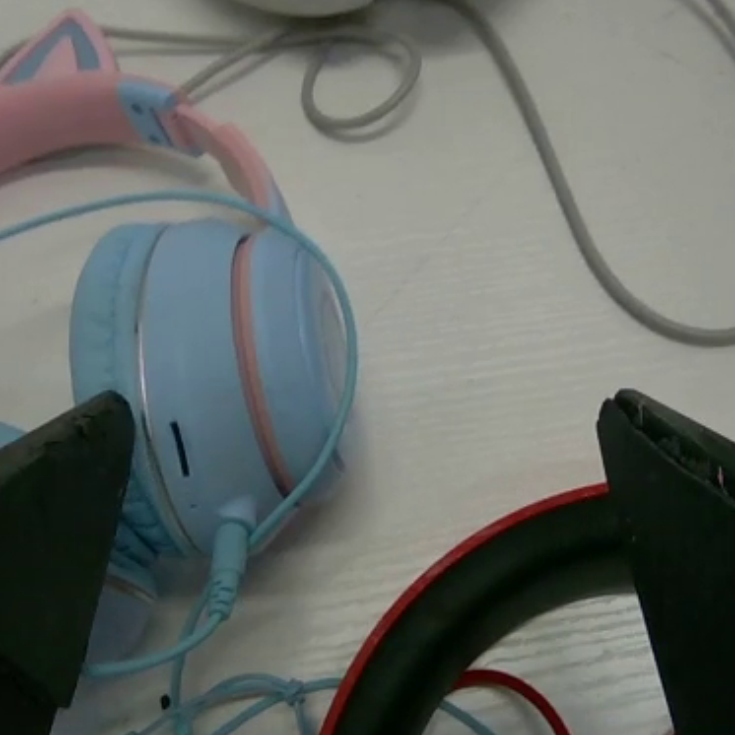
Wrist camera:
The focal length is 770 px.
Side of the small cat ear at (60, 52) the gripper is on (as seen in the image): right
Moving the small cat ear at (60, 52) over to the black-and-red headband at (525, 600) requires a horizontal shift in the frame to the right.
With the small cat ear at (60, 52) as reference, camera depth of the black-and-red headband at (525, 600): closer.
